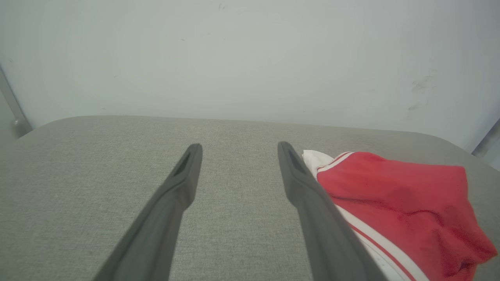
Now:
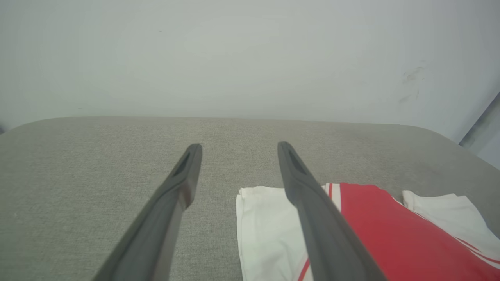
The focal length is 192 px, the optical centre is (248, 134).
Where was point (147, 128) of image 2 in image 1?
[169, 127]
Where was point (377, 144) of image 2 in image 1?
[385, 148]
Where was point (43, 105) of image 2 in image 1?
[70, 105]
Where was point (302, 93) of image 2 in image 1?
[312, 99]
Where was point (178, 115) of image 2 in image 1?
[193, 117]
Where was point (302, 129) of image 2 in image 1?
[311, 132]
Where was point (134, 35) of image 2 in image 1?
[158, 43]
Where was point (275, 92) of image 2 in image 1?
[286, 97]
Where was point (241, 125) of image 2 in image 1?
[255, 127]
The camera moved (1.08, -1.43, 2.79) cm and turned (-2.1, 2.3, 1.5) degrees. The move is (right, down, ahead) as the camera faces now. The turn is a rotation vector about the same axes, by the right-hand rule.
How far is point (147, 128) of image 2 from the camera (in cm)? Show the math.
Same point in image 1: (169, 127)
Lens distortion: small
With the camera's turn undone = (169, 127) rotated by (2.1, -2.3, -1.5) degrees = (159, 122)
Shift in x = 159 − 147 = 12 px
Pixels from centre = 159 − 248 = -89 px
Depth = (focal length × move right − pixels from centre × move ahead) ÷ shift = (192 × 1.08 − (-89) × 2.79) ÷ 12 = (207.36 − (-248.31)) ÷ 12 = 455.67 ÷ 12 = 38.0 cm
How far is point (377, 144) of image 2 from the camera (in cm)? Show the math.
Same point in image 1: (385, 148)
Lens distortion: small
With the camera's turn undone = (385, 148) rotated by (2.1, -2.3, -1.5) degrees = (374, 137)
Shift in y = 137 − 144 = -7 px, too small to triangulate
Depth ≈ 41.8 cm
